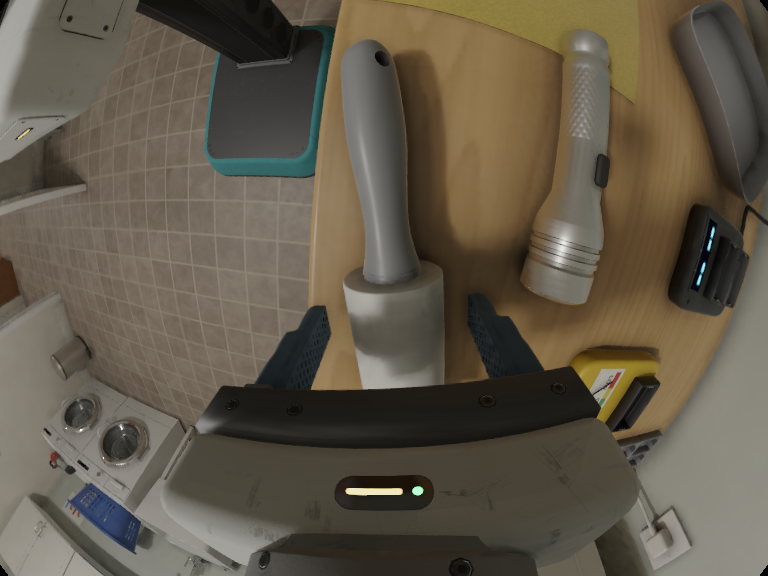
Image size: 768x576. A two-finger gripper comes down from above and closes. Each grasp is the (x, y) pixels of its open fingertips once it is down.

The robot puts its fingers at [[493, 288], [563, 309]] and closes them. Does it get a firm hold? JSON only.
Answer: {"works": false, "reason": "slips"}

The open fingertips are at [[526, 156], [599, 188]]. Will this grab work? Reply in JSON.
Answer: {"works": true}

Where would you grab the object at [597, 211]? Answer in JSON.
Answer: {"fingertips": [[508, 168], [616, 140]]}

